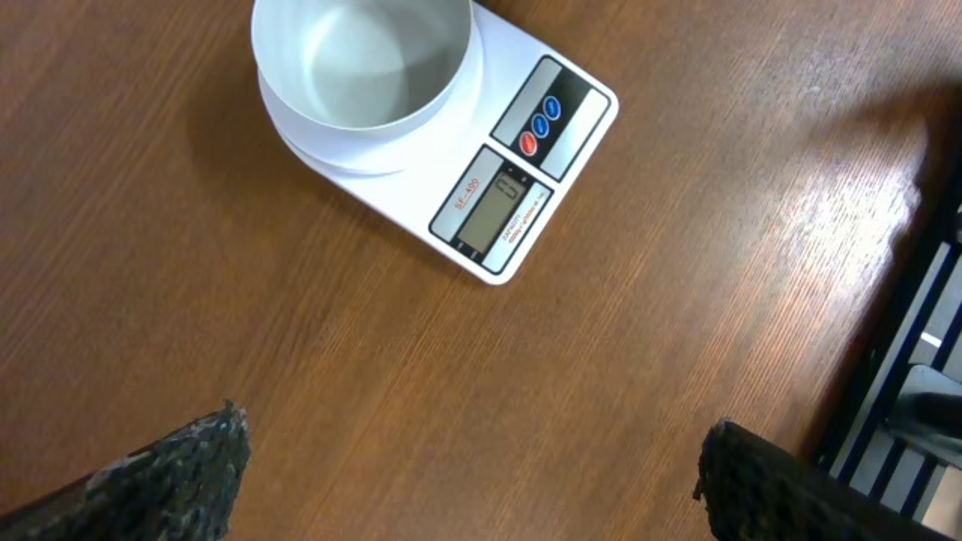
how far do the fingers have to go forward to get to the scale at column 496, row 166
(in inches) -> about 9.6 inches
